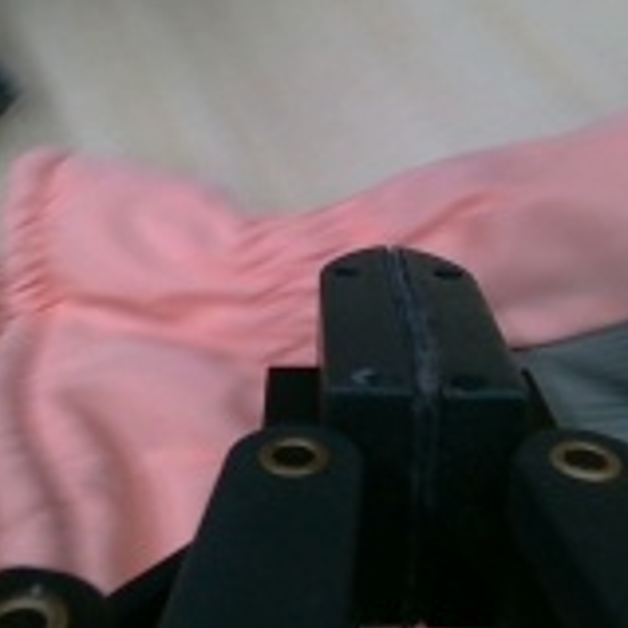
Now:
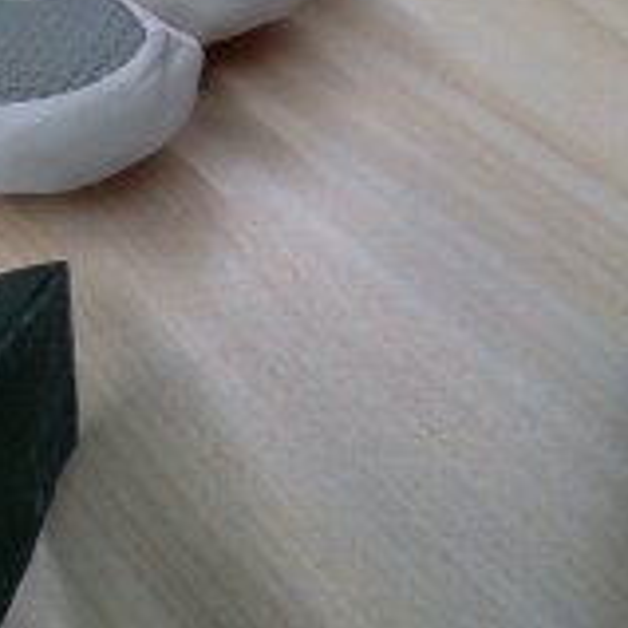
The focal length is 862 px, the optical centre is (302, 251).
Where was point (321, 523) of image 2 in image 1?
out of view
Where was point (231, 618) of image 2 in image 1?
out of view
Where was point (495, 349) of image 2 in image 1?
out of view
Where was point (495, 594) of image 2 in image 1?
out of view
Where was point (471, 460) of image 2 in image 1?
out of view
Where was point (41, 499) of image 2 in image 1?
on the gripper
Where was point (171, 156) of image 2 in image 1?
out of view
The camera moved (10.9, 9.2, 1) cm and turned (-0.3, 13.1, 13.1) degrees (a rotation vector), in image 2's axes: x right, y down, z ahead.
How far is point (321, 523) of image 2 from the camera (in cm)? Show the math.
Match in image 1: out of view, so can't triangulate
Depth ~ 10.1 cm
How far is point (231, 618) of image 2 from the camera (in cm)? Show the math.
Match in image 1: out of view, so can't triangulate
Depth ~ 9.6 cm
